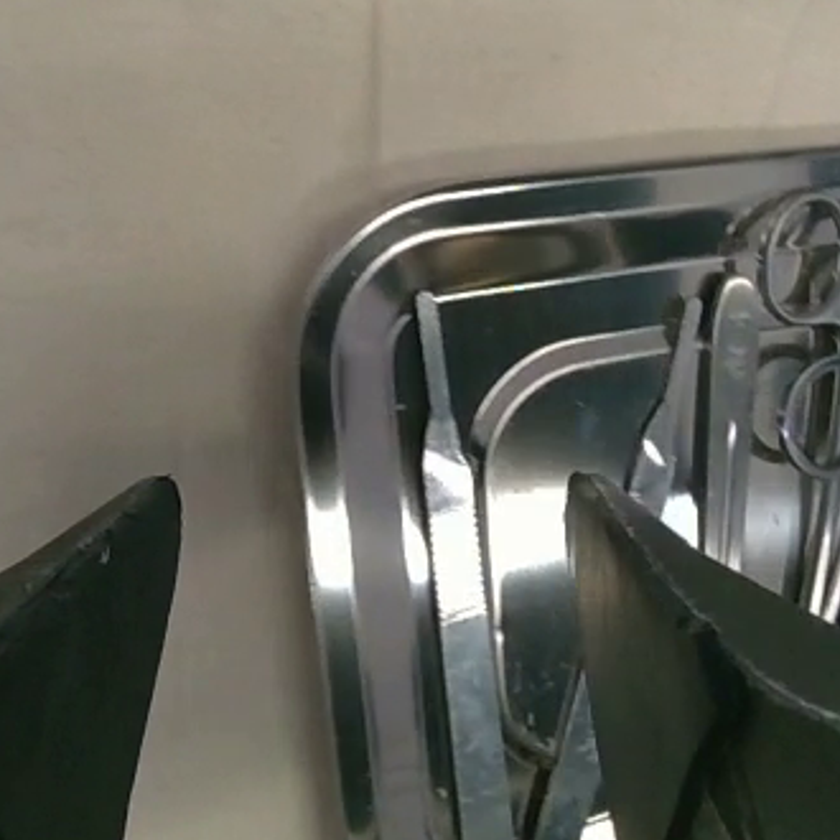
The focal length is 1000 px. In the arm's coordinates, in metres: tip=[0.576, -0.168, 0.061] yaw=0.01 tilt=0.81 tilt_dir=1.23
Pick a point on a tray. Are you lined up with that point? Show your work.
Tray: pixel (551, 273)
Spot straight below the gripper: (319, 440)
Error right in the image ≈ 0.046 m
Error up in the image ≈ 0.030 m
Image right, in the arm's axes = (cos(yaw), sin(yaw)) = (cos(0.01), sin(0.01)) = (1.000, 0.010)
Image up, in the arm's axes = (-sin(yaw), cos(yaw)) = (-0.010, 1.000)
Move = error right * image right + error up * image up = 0.046 * (1.000, 0.010) + 0.030 * (-0.010, 1.000) = (0.046, 0.030) m
Goal = tip + move = (0.576, -0.168) + (0.046, 0.030) = (0.622, -0.138) m
Distance to move = sqrt(0.046^2 + 0.030^2) = 0.055 m
Lined up (within 0.02 m)? 0.055 >= 0.02, so no
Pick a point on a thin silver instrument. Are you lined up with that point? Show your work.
Thin silver instrument: pixel (449, 477)
Spot straight below the gripper: (319, 440)
Error right in the image ≈ 0.026 m
Error up in the image ≈ -0.009 m
Image right, in the arm's axes = (cos(yaw), sin(yaw)) = (cos(0.01), sin(0.01)) = (1.000, 0.010)
Image up, in the arm's axes = (-sin(yaw), cos(yaw)) = (-0.010, 1.000)
Move = error right * image right + error up * image up = 0.026 * (1.000, 0.010) + (-0.009) * (-0.010, 1.000) = (0.026, -0.009) m
Goal = tip + move = (0.576, -0.168) + (0.026, -0.009) = (0.602, -0.177) m
Distance to move = sqrt(0.026^2 + (-0.009)^2) = 0.028 m
Lined up (within 0.02 m)? 0.028 >= 0.02, so no
